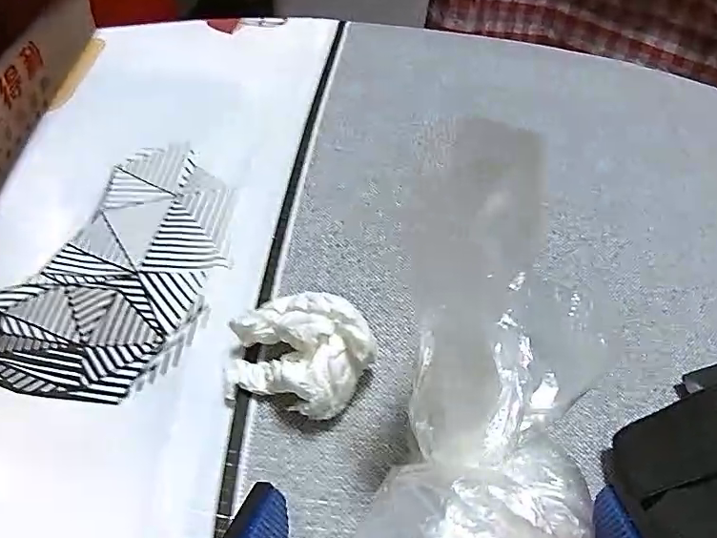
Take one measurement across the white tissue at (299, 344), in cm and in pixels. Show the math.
Physical size: about 3.1 cm
Endpoints: (282, 393), (319, 293)
Size in the image = sqrt((319 - 282)^2 + (393 - 293)^2) = 107 px
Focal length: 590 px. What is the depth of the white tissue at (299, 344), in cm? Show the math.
Depth = focal length * physical size / size in the image = 590 * 3.1 / 107 = 17.1 cm
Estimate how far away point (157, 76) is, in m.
0.243
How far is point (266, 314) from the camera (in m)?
0.168
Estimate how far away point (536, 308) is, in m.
0.211
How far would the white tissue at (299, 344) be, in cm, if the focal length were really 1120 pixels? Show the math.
Depth = focal length * physical size / size in the image = 1120 * 3.1 / 107 = 32.4 cm
